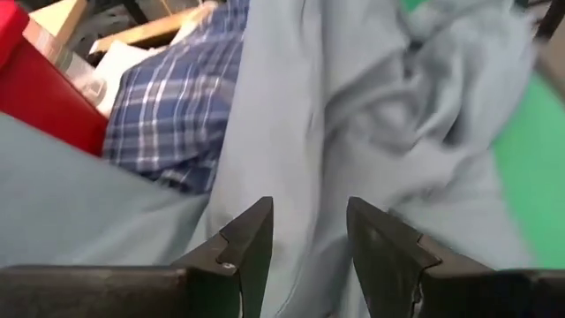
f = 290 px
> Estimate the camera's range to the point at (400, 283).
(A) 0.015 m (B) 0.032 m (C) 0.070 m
C
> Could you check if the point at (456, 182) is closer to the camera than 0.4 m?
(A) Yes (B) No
A
